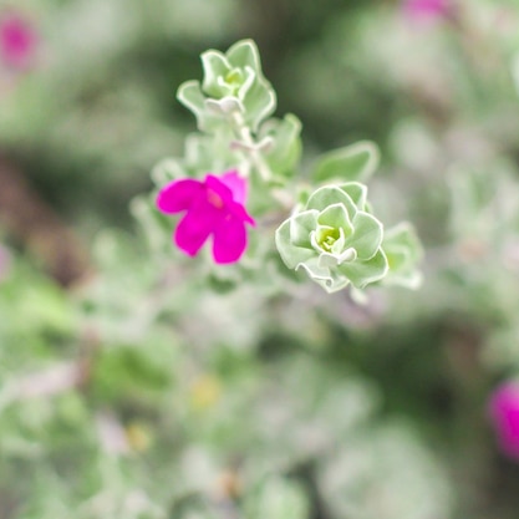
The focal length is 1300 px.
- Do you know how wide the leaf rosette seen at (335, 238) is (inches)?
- approximately 0.9 inches
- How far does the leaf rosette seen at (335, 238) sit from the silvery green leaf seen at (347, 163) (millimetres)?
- approximately 42 millimetres
